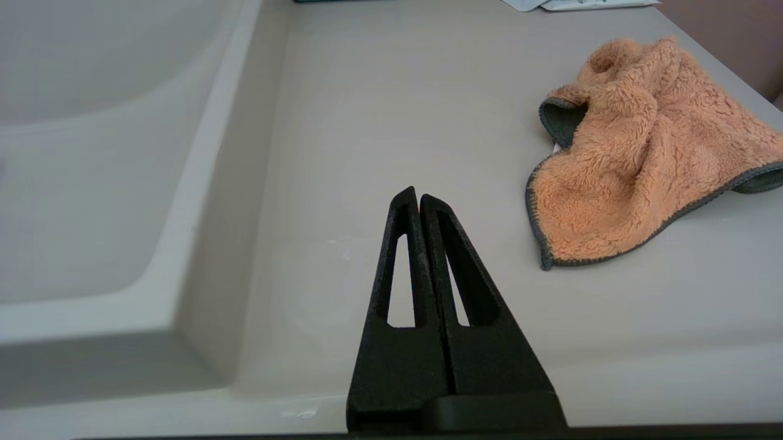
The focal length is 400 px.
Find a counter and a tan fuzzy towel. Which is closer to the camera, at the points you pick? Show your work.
Counter: pixel (428, 109), depth ≈ 29.2 cm
Tan fuzzy towel: pixel (649, 153), depth ≈ 22.5 cm
Compare the depths: 22.5 < 29.2
Answer: tan fuzzy towel
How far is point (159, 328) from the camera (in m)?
0.14
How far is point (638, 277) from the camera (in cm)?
20.8
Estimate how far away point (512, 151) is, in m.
0.26
